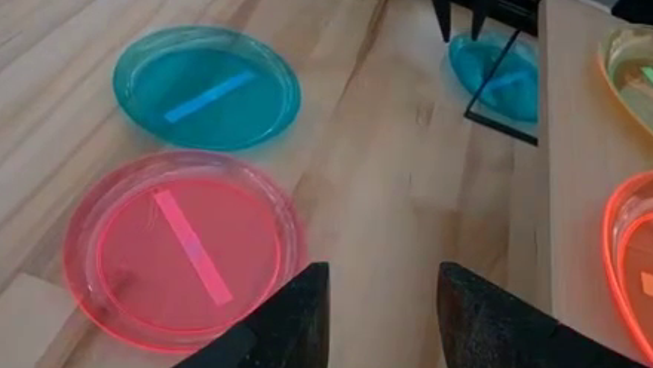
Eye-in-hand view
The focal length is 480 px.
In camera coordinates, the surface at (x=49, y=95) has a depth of thirty-nine centimetres.
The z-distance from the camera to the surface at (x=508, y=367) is seven centimetres.
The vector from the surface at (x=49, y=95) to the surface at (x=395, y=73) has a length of thirty-two centimetres.
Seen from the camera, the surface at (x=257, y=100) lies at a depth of forty-four centimetres.
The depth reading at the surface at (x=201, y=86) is forty-three centimetres.
